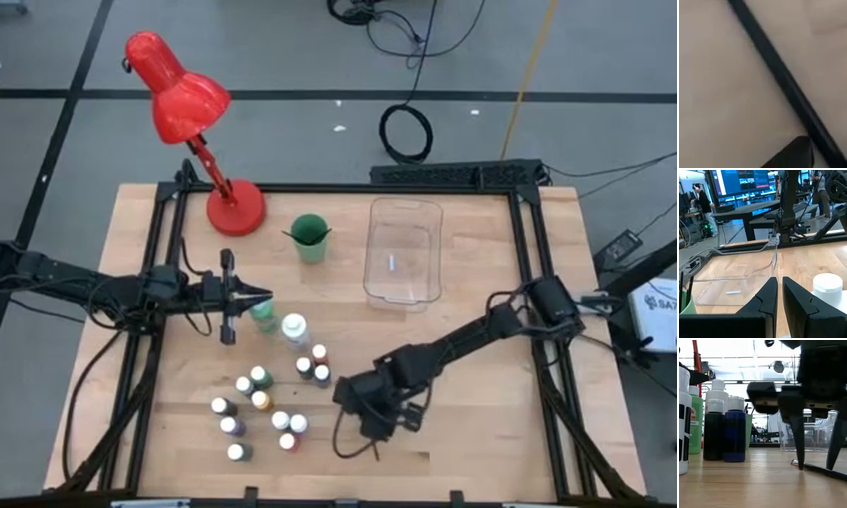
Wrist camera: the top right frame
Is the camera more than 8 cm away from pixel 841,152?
yes

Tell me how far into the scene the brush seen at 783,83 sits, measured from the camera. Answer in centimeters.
11.0 cm

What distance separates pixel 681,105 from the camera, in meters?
0.114 m

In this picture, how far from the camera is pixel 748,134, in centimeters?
11.2 cm

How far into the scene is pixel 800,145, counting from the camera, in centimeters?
9.5 cm

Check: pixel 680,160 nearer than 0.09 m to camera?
no

